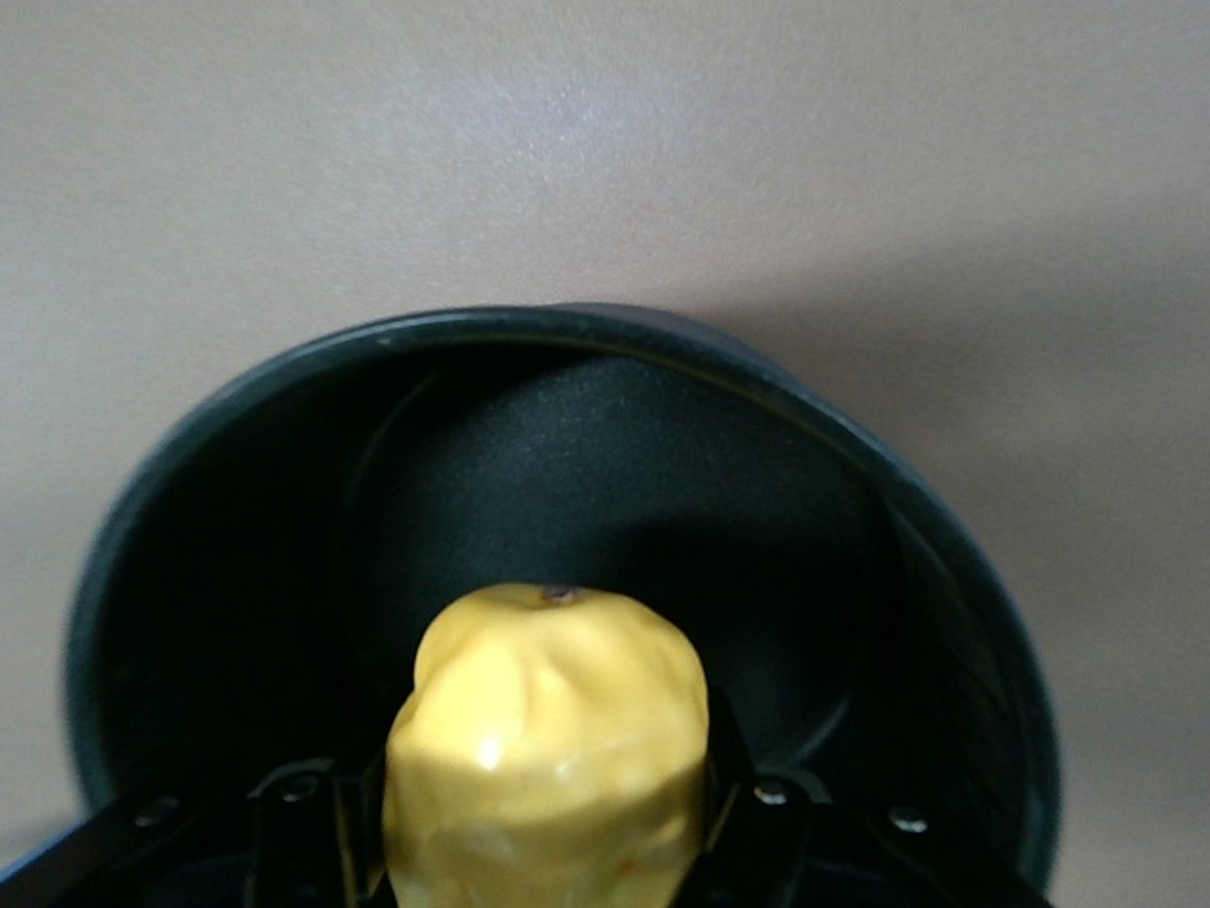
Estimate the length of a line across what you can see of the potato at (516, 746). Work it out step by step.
True size: about 5.4 cm
Opposite edges: (386, 746), (708, 746)
Size in pixels = 708 - 386 = 322 px
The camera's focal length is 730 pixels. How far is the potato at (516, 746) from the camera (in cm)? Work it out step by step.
Depth = focal length * true size / size in pixels = 730 * 5.4 / 322 = 12.2 cm
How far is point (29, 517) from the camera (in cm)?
22.7
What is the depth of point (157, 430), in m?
0.213
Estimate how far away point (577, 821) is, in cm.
11.0
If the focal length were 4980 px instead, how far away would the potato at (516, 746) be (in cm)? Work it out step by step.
Depth = focal length * true size / size in pixels = 4980 * 5.4 / 322 = 83.5 cm
